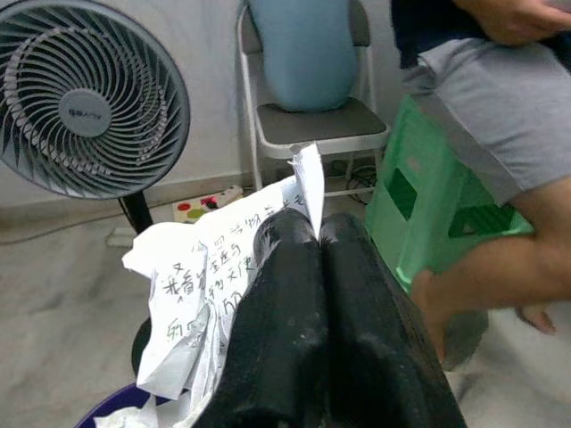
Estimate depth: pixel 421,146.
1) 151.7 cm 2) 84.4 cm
2
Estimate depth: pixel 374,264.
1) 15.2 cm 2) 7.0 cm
2
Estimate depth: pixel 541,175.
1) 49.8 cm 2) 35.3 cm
1
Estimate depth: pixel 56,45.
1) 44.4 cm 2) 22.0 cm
1
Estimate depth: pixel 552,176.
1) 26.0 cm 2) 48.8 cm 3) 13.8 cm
2
